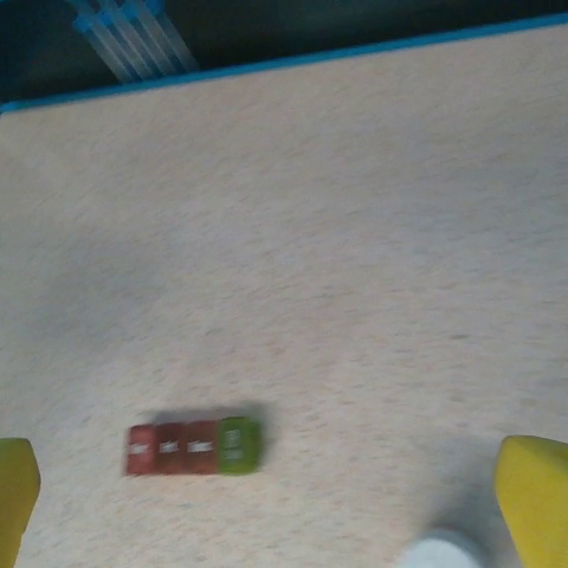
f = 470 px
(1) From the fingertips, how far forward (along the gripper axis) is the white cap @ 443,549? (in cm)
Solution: 7.2cm.
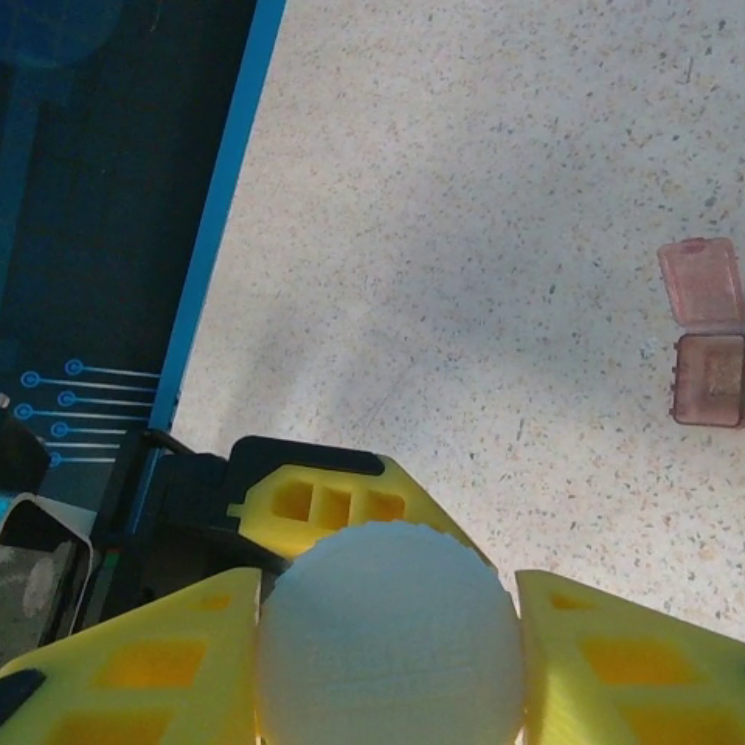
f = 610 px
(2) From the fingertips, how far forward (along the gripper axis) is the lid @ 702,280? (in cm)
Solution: 16.1cm.
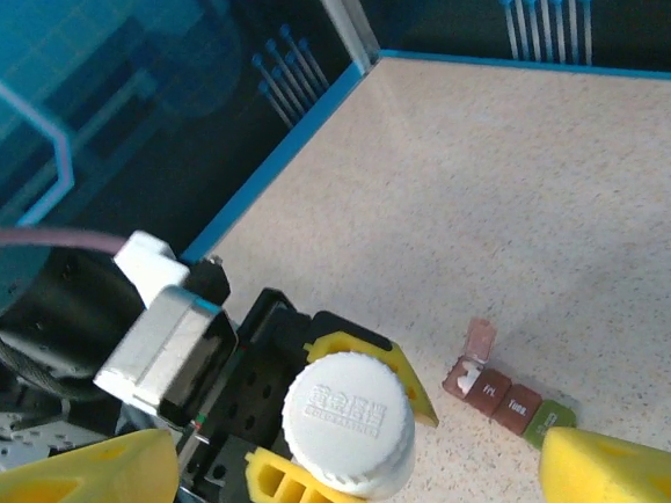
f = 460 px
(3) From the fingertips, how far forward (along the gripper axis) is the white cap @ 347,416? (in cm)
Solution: 4.1cm.
